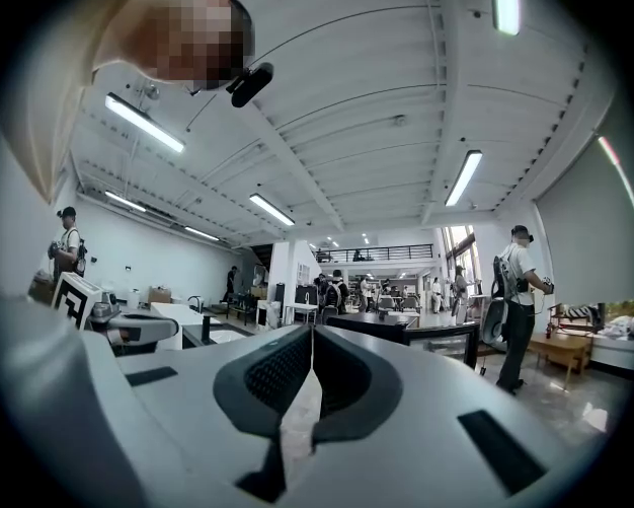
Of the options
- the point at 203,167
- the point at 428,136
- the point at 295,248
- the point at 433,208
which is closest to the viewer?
the point at 428,136

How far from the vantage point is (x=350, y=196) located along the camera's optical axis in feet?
8.90

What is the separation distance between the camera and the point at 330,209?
3.06 meters

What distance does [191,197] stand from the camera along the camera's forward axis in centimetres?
277.5

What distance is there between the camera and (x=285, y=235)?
451.6cm

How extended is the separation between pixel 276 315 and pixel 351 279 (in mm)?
2530

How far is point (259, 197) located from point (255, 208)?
111.2 cm

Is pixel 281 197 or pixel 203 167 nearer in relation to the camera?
pixel 203 167

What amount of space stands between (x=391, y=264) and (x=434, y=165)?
318.3 cm

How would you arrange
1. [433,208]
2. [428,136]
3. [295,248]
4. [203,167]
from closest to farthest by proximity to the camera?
[428,136]
[203,167]
[433,208]
[295,248]

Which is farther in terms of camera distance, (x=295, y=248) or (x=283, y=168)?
(x=295, y=248)

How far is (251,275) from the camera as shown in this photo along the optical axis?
5221 mm

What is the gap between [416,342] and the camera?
47.2cm

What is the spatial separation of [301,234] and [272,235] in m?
0.91

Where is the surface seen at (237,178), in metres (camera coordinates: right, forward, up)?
(-1.407, 2.331, 1.323)

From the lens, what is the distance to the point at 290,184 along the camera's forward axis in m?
2.50

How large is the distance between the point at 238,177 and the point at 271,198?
79.9cm

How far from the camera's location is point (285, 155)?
5.635 ft

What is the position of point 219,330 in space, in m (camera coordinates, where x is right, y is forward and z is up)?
(-0.903, 1.187, -0.713)

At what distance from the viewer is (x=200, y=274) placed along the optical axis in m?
4.45

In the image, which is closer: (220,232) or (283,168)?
(283,168)

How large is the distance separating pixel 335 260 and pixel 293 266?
1471mm

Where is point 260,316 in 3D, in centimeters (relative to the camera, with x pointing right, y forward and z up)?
(-151.9, 382.9, -171.5)
